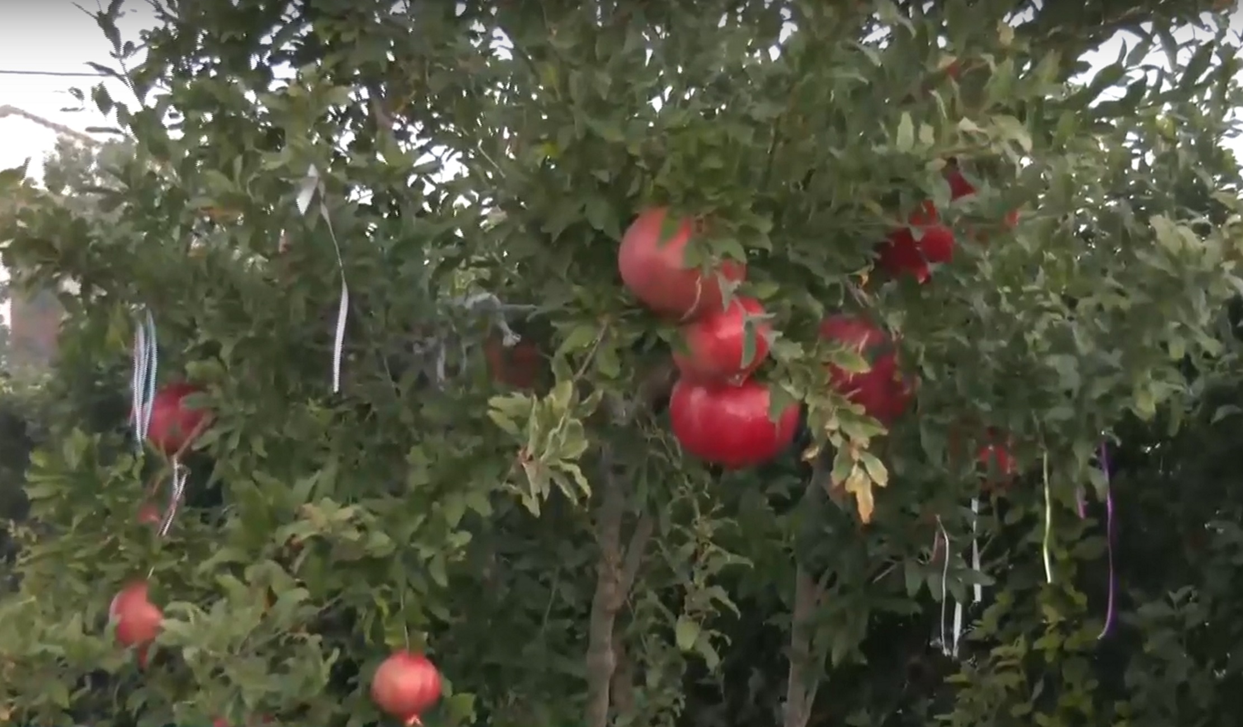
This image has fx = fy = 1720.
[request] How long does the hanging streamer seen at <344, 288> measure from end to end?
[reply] ~0.17 m
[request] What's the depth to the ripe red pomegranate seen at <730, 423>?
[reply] ~1.22 m
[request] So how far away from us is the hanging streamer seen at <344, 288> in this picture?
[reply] ~1.35 m
